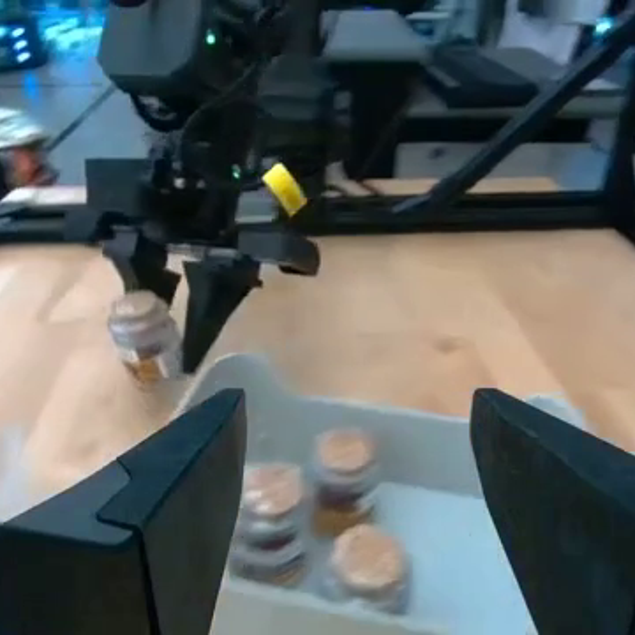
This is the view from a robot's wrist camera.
Question: Plotting raw top-origin pixel (x, y) centers on a standard y-up chart, which point sits nearer the chart's top, the cork-topped jar located at <267, 554> or the round jar located at <141, 323>?
Answer: the cork-topped jar

Question: If a bug swapped left and right in a detector, which object would it wrongly call the right one, the round jar located at <141, 323> or the cork-topped jar located at <267, 554>?
Answer: the round jar

Question: To put a marker next to the cork-topped jar located at <267, 554> on the side nearest the round jar located at <141, 323>, should it go on the right or left of the cork-topped jar located at <267, 554> in the photo?
Answer: left

